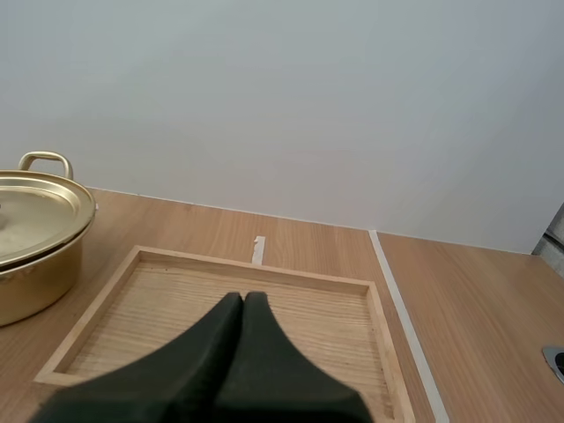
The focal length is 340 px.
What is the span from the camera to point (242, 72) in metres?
0.41

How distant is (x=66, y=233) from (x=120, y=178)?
0.754ft

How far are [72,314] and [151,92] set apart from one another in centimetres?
27.5

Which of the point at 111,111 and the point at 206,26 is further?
the point at 111,111

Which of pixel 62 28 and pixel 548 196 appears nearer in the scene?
pixel 62 28

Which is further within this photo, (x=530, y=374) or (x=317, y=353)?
(x=530, y=374)

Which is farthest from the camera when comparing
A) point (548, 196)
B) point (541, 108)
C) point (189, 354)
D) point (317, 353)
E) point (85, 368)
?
point (548, 196)

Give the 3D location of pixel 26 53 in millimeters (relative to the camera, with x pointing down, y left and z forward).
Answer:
(-196, 312, 411)

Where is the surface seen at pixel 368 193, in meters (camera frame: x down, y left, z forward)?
(-0.031, -0.121, 0.488)

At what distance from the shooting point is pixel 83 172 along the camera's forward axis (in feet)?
1.59

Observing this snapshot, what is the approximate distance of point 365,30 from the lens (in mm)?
388

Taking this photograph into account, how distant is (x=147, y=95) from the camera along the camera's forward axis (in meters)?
0.43

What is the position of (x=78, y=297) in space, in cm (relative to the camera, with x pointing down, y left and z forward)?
(7.8, 19.3, 31.8)

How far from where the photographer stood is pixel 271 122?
0.44 metres

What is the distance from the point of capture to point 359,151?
45.8 centimetres

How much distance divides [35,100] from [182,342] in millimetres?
502

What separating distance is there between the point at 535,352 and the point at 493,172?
0.23 meters

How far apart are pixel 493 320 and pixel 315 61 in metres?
0.36

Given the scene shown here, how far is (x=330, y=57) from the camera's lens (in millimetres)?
403

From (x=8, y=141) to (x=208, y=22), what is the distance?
327 mm

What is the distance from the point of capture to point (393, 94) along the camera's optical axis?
42.1 centimetres

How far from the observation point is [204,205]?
0.50 meters

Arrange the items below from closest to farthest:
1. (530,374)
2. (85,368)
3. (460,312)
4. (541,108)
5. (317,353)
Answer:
1. (85,368)
2. (317,353)
3. (530,374)
4. (460,312)
5. (541,108)
